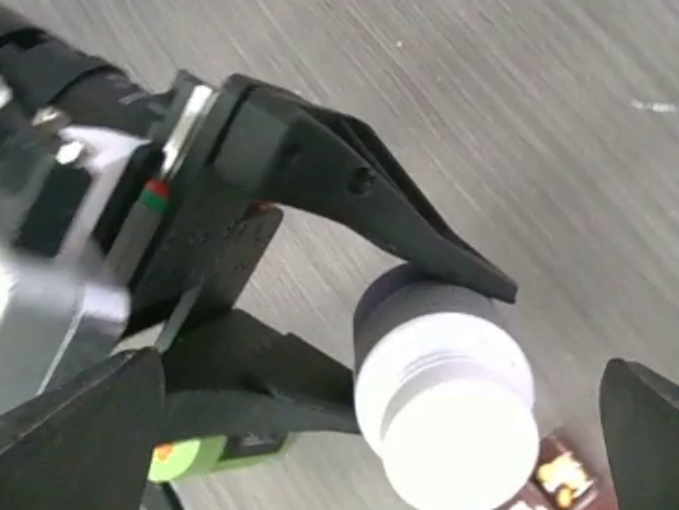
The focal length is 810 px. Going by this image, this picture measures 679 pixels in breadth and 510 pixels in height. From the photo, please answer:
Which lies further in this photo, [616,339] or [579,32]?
[579,32]

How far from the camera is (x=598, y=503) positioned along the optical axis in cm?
40.4

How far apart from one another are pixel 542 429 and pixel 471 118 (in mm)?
186

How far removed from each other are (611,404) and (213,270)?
0.13 metres

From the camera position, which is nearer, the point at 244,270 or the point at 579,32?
the point at 244,270

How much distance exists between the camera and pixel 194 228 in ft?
0.65

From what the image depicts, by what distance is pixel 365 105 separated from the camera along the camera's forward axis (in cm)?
50.8

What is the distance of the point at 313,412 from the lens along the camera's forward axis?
0.796 feet

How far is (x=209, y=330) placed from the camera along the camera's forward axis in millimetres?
256

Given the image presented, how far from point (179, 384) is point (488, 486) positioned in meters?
0.08

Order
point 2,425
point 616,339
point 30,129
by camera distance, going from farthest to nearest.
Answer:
point 616,339, point 30,129, point 2,425

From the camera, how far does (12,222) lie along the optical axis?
13.1cm

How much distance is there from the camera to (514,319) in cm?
45.1

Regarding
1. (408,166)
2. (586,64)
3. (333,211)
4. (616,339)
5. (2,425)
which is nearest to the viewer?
(2,425)

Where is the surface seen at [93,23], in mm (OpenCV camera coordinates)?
(-178, -169, 605)

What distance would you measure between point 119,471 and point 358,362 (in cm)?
11.9

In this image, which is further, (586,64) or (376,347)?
(586,64)

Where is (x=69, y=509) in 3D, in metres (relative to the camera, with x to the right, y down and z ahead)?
(-0.036, 0.035, 0.110)

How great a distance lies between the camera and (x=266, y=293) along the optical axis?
515 millimetres

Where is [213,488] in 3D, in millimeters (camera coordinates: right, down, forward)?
(-79, 148, 509)

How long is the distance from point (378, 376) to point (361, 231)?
0.04 metres

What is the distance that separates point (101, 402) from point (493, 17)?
1.368 feet

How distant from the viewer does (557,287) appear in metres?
0.44
